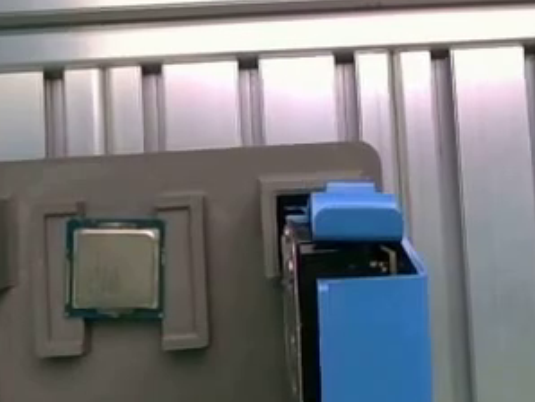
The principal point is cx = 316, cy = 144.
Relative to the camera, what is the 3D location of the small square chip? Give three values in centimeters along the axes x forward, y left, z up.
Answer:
(26.3, 7.5, -4.1)
